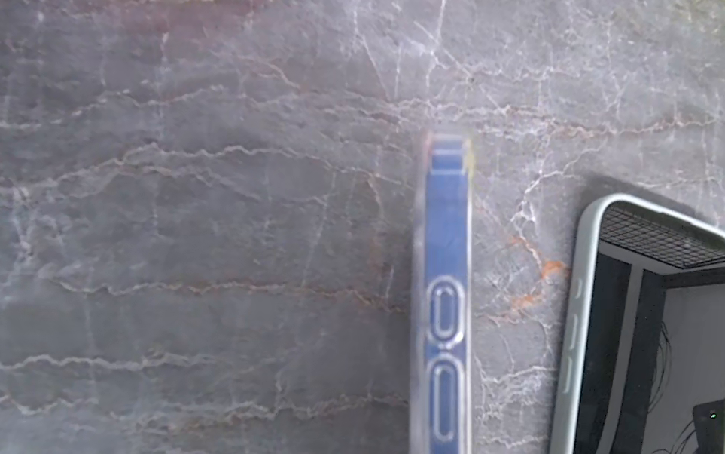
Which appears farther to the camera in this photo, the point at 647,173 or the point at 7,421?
the point at 647,173

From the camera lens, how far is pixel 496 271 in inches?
6.49

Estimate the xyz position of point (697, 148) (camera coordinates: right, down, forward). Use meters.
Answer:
(0.143, -0.031, 0.198)

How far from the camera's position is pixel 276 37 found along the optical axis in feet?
0.524

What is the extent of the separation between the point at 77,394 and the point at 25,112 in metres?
0.066

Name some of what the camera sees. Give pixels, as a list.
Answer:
- clear-cased phone (444,364)

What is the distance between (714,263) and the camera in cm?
17.7

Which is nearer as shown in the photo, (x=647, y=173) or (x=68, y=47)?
(x=68, y=47)

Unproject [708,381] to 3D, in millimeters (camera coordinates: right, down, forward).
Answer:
(131, 55, 170)

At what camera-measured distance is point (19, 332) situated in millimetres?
132

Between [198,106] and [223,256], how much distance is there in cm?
3.9

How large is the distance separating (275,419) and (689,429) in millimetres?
146

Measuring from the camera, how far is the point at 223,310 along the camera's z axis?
0.143m

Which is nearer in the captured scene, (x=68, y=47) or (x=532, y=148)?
(x=68, y=47)

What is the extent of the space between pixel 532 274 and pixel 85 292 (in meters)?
0.131

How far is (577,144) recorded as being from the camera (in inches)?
7.16

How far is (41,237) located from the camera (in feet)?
0.448

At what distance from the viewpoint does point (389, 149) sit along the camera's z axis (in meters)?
0.162
